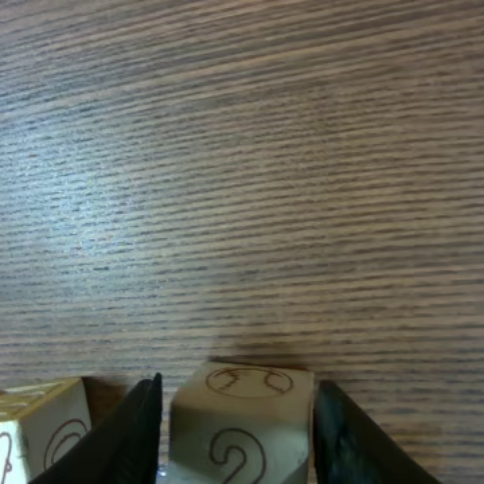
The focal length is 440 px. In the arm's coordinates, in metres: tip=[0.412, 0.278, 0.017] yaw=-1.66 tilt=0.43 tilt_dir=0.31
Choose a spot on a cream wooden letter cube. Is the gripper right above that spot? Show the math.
Cream wooden letter cube: pixel (239, 409)
Going straight down, the gripper lands at: (237, 401)
Error right in the image ≈ 0.002 m
Error up in the image ≈ 0.001 m
Image right, in the arm's axes = (cos(yaw), sin(yaw)) = (cos(-1.66), sin(-1.66)) = (-0.089, -0.996)
Image up, in the arm's axes = (-sin(yaw), cos(yaw)) = (0.996, -0.089)
Move = error right × image right + error up × image up = 0.002 × (-0.089, -0.996) + 0.001 × (0.996, -0.089) = (0.001, -0.002) m
Target = tip + move = (0.412, 0.278) + (0.001, -0.002) = (0.413, 0.276) m
Length of the move = √(0.001² + (-0.002)²) = 0.002 m
Lined up (within 0.02 m)? 0.002 < 0.02, so yes
